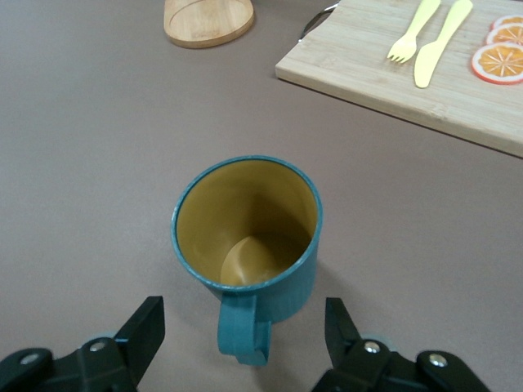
Q1. Estimate depth: the cup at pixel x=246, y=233. (Unit: metres)
A1. Estimated at 0.266 m.

Q2. Is the gripper pointing at the cup tightly enough, meaning within 0.01 m? (Y/N)
A2. N.

